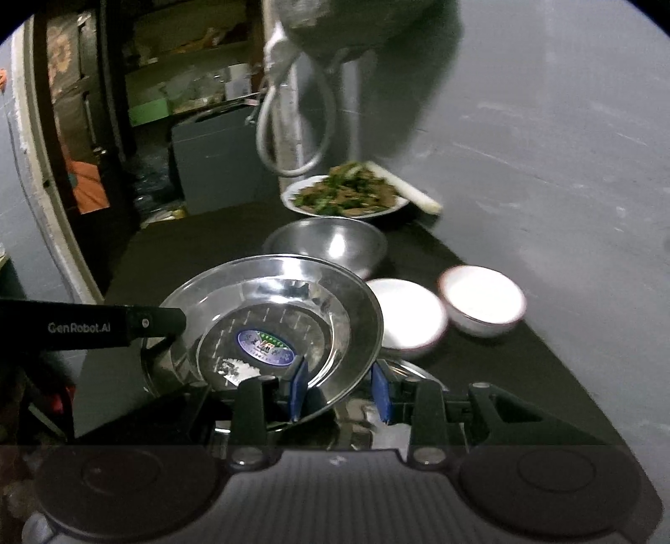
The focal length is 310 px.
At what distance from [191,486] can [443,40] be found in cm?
44.0

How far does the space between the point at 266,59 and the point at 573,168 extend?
517mm

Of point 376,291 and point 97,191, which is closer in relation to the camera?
point 376,291

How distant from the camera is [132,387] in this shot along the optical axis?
23.7 cm

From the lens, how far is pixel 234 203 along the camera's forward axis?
3.716 feet

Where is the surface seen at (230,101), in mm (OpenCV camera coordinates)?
(-646, -1154, 1568)

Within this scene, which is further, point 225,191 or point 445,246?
point 225,191

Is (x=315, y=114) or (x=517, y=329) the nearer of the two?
(x=517, y=329)

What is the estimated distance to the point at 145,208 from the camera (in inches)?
56.95

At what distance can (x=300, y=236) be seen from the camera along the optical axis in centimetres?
35.5

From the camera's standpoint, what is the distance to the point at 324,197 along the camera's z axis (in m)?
0.435

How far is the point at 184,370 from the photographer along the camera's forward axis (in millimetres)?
162

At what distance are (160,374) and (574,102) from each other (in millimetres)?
355

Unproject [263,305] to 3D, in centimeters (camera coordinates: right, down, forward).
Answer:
(-4.8, 0.9, 20.2)

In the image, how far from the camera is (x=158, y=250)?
432mm

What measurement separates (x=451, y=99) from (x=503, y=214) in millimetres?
157

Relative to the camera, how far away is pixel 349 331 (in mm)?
171
